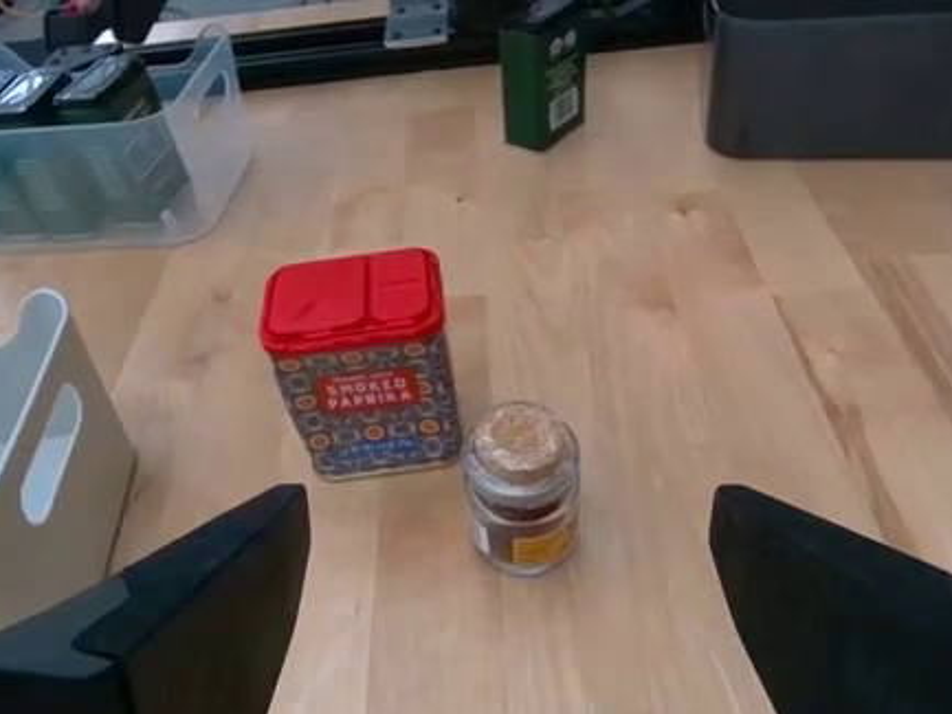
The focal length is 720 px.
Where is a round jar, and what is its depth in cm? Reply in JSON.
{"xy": [519, 447], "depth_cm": 22.8}
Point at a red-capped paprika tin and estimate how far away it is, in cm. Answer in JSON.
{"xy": [355, 308], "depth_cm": 24.9}
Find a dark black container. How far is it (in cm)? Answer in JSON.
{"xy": [847, 77], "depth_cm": 38.4}
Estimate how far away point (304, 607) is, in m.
0.263
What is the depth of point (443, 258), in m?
0.398
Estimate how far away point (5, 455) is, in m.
0.218
